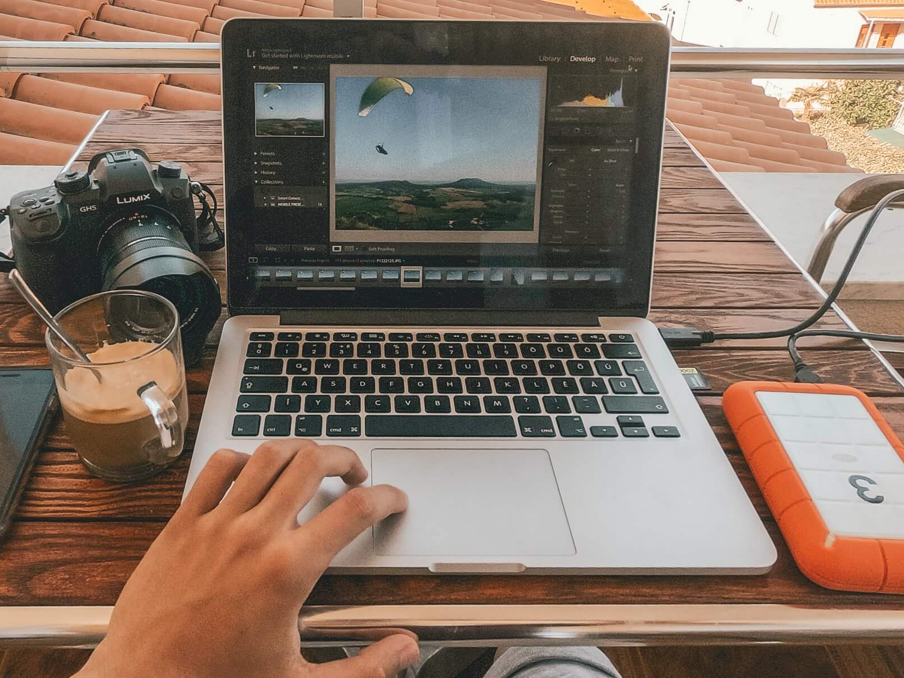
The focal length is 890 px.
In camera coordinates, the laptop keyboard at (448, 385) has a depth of 54.8 centimeters.
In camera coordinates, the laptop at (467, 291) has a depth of 60.4 centimeters.
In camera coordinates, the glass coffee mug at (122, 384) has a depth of 47.2 centimeters.
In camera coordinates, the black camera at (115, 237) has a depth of 58.9 centimeters.
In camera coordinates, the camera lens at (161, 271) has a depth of 53.8 centimeters.
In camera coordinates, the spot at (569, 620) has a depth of 42.5 centimeters.
